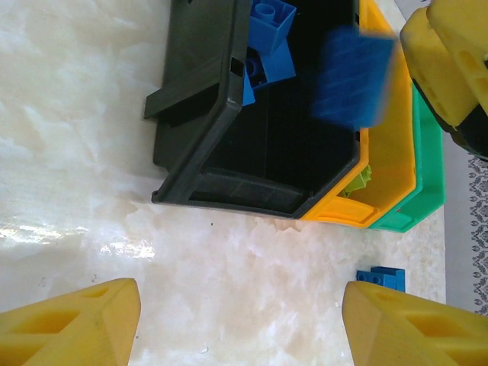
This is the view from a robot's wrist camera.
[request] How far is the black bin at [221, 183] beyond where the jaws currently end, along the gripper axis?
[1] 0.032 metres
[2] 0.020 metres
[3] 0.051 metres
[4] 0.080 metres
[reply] 4
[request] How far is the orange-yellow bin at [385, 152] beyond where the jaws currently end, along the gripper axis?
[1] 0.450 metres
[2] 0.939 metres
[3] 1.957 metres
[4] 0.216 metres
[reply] 4
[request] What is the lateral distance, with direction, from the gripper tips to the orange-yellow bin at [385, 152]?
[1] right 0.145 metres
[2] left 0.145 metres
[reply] 1
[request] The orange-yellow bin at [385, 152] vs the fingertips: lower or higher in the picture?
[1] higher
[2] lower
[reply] 1
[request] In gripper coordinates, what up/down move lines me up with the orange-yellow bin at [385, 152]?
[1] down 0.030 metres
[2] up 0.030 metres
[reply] 1
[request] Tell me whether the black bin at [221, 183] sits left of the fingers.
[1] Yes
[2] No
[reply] 1
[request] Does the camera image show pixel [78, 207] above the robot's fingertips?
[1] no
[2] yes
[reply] 2
